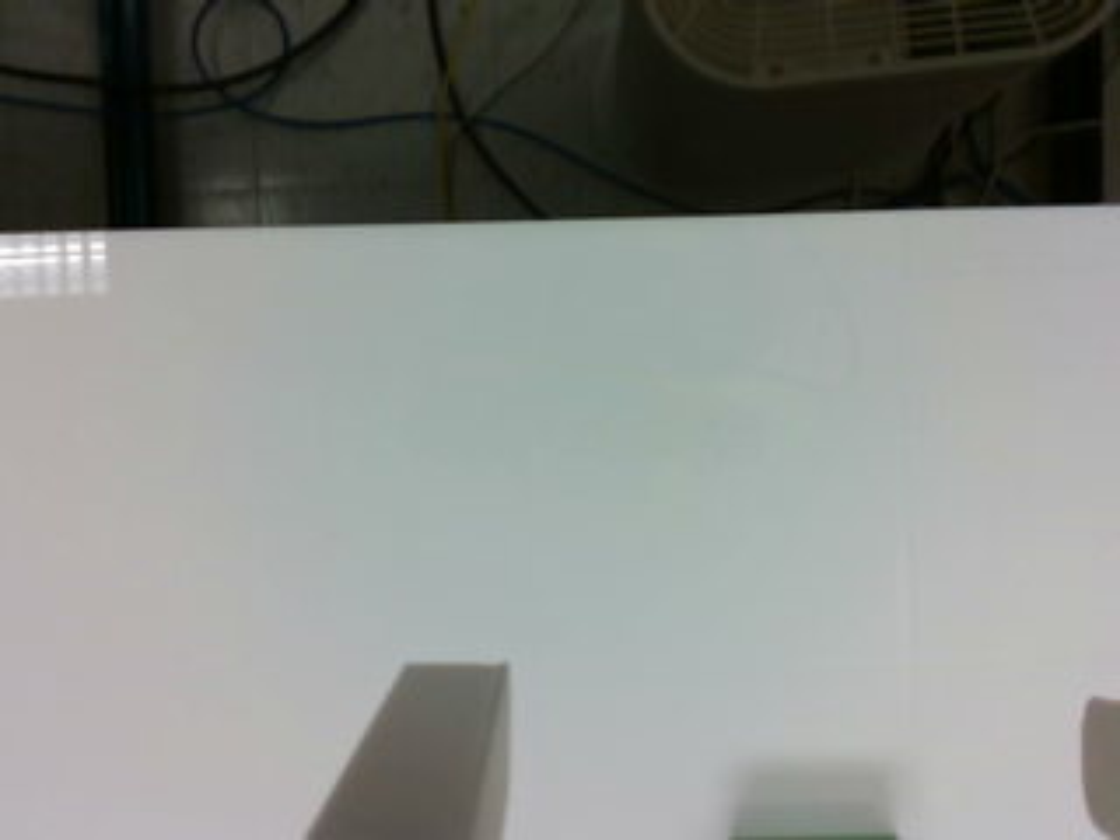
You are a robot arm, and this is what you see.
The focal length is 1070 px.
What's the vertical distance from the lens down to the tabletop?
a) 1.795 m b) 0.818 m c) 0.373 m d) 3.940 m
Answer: c
